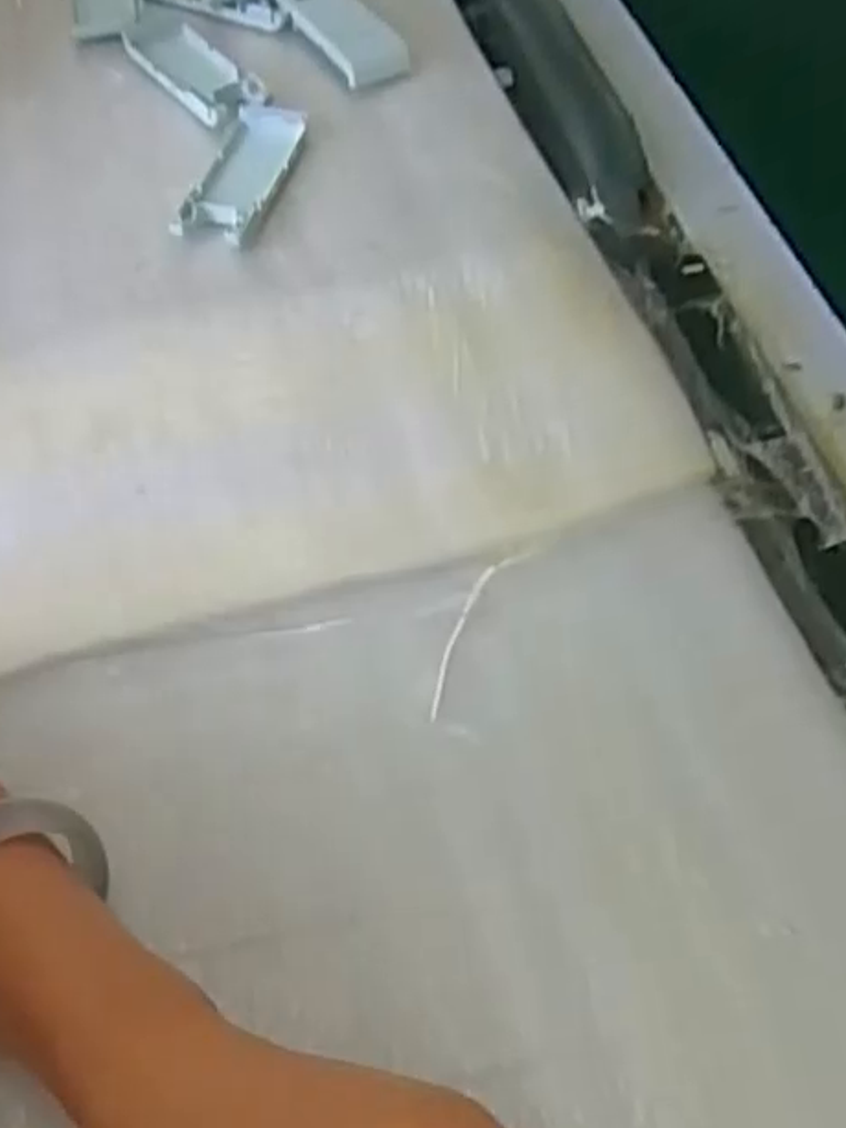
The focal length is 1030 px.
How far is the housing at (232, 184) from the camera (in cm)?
52.8
